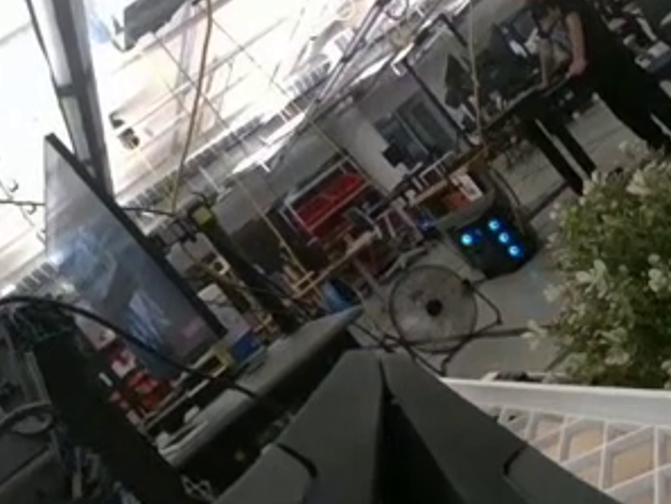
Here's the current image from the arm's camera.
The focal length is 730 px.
Guess how far the spot at pixel (x=380, y=96) is from the lens. Say it as you would aloud.
Answer: Thirteen feet.
How far away does the spot at pixel (x=260, y=19) sit from the point where this was shot? Say it as you would aloud.
Answer: Thirteen feet.
Is the spot at pixel (x=509, y=39) more distant from the camera than 30 feet? Yes or no?
Answer: No.
